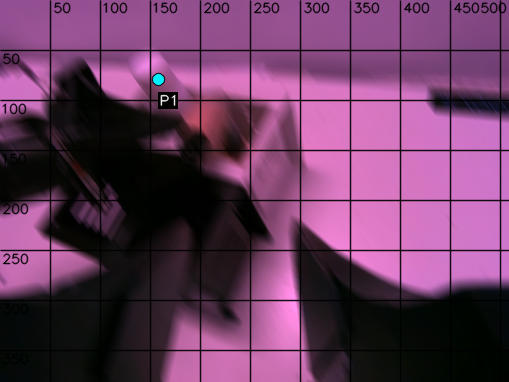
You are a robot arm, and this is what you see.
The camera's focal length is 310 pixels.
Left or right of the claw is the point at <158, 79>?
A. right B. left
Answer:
B
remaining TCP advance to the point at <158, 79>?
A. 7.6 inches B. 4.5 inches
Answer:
A
